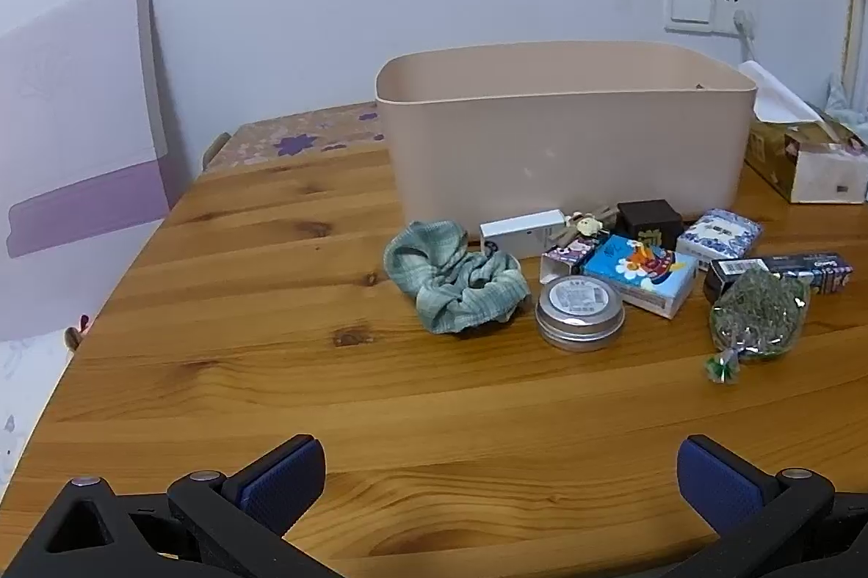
- Is the round tin at (579, 310) too wide to go between the gripper's fingers at their full opening of 9 cm?
= no
- Vertical direction only, in the image: which way is the beige bin at (493, 132) from the blue cartoon box at (652, 277), up or down?
= up
- How must the beige bin at (493, 132) translate in the camera frame (left/right, up/down, forward/back) to arrive where the round tin at (579, 310) is? In centimeters, please.
= 5.0 right, 11.8 down, 3.4 back
- In the frame, is the blue cartoon box at (652, 277) to the right or to the left of the beige bin at (493, 132)?
= right
